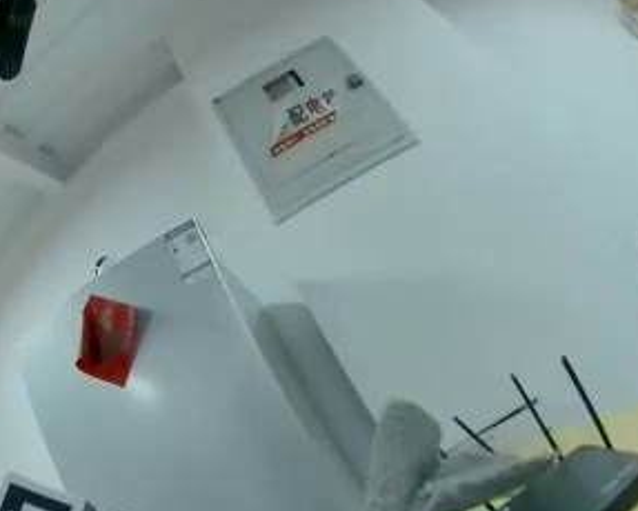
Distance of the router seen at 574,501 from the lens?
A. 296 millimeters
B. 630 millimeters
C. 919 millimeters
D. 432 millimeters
A

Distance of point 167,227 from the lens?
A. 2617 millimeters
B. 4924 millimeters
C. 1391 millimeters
C

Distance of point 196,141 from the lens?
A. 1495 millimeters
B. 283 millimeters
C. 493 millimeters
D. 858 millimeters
A

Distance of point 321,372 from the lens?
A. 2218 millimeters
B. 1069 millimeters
B

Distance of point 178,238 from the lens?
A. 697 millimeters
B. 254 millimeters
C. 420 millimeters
A

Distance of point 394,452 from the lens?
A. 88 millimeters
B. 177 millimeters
A

